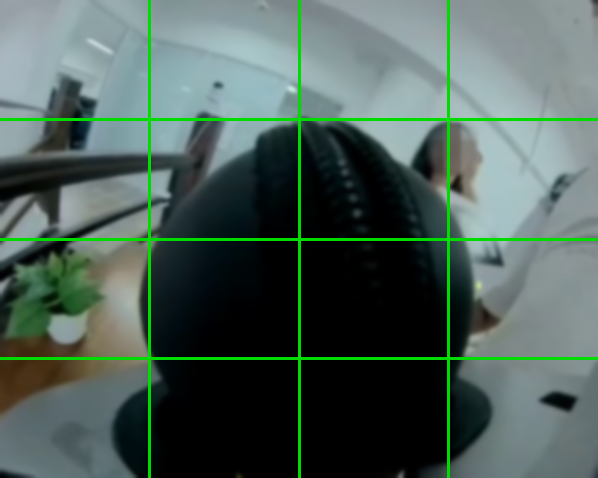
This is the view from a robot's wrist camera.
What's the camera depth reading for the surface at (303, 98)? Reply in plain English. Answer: I'd say 9.2 feet.
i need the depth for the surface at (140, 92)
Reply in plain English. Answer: It's 7.8 feet away.
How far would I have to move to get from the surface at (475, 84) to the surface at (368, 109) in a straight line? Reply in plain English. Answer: They're about 6.3 feet apart.
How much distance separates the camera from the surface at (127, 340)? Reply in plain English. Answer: Close to 1.2 feet.
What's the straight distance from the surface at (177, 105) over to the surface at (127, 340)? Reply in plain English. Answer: Somewhere around 11.0 feet.
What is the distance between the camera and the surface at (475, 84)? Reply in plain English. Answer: Around 3.2 feet.
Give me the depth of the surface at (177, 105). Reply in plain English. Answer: The camera is 8.4 feet from the surface at (177, 105).
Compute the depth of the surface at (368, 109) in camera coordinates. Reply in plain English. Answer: Looks like 8.8 feet.
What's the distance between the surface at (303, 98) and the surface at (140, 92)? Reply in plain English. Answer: I'd say 8.0 feet.
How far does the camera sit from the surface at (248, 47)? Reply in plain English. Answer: Its depth is about 7.7 feet.
